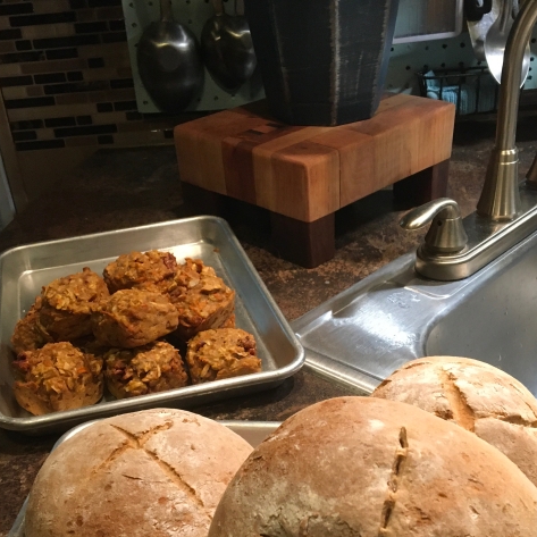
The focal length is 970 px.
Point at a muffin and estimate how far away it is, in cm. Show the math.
Location: (57, 378)
Edges: (14, 384), (102, 375)
Span in the image = √((102 - 14)² + (384 - 375)²) = 88 px
Physical span ≈ 7.4 cm
Depth = focal length · physical span / span in the image = 970 · 7.4 / 88 = 81.6 cm
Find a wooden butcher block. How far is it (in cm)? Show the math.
Location: (315, 165)
Edges: (181, 176), (449, 153)
Span in the image = √((449 - 181)² + (176 - 153)²) = 269 px
Physical span ≈ 27.4 cm
Depth = focal length · physical span / span in the image = 970 · 27.4 / 269 = 98.8 cm
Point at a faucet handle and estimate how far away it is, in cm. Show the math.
Location: (441, 226)
Edges: (413, 208), (464, 245)
Span in the image = √((464 - 413)² + (245 - 208)²) = 63 px
Physical span ≈ 6.1 cm
Depth = focal length · physical span / span in the image = 970 · 6.1 / 63 = 93.9 cm
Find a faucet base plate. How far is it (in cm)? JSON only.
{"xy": [494, 235], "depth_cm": 96.7}
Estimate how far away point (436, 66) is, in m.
1.266
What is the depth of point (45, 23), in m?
1.243
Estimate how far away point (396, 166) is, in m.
1.007
